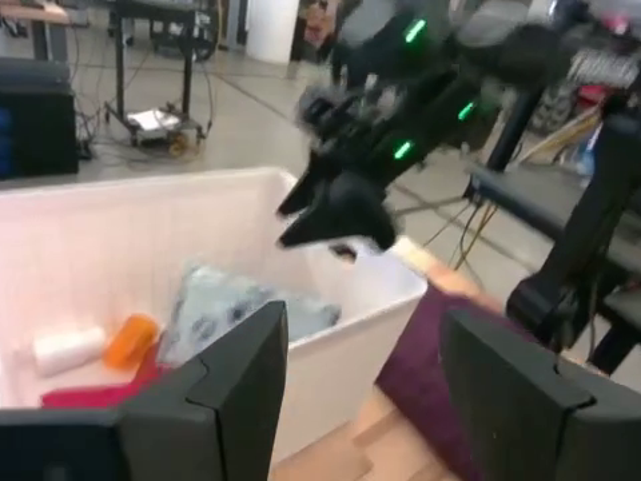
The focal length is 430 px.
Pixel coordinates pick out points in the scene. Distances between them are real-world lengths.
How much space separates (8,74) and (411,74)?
266.6 centimetres

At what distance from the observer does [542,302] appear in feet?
1.955

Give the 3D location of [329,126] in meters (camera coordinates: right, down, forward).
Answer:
(0.007, -0.096, 0.367)

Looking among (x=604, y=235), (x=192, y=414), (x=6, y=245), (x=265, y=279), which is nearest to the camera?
(x=192, y=414)

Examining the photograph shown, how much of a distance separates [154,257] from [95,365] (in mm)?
147

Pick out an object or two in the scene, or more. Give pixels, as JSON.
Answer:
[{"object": "pouch", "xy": [227, 314]}]

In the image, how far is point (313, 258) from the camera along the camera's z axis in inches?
23.92

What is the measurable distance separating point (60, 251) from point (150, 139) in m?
2.426

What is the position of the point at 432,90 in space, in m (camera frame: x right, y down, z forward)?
(0.085, -0.114, 0.328)

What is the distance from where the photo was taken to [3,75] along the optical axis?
7.336 ft

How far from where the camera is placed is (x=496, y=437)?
76 mm

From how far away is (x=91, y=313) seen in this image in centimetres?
54.6

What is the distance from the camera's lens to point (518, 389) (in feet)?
0.225

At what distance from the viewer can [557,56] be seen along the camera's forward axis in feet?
1.051

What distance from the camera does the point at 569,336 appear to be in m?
0.603

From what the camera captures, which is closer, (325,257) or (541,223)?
(325,257)

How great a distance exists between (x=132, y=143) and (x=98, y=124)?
284mm

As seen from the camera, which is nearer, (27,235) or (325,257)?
(27,235)
